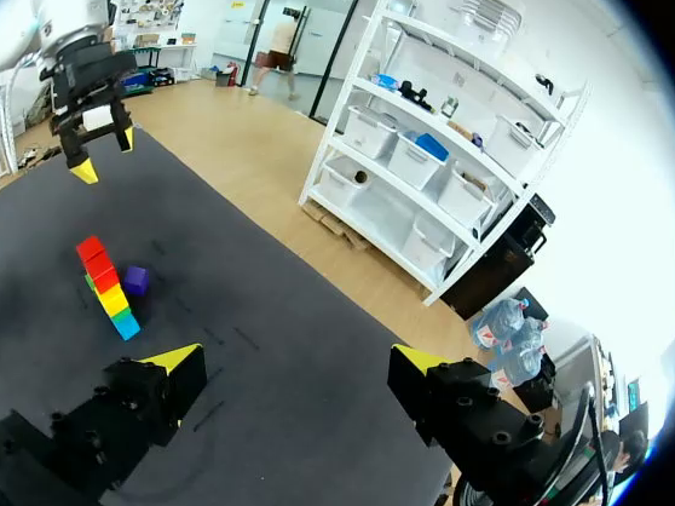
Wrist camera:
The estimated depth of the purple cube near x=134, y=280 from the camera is 0.9 feet.
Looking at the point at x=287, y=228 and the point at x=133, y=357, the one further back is the point at x=287, y=228.
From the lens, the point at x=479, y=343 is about 4.8 feet away.
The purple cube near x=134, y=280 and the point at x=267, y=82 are 11.8 feet apart.
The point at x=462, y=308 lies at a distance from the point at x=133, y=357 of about 5.8 feet.
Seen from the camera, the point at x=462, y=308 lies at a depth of 5.2 feet.
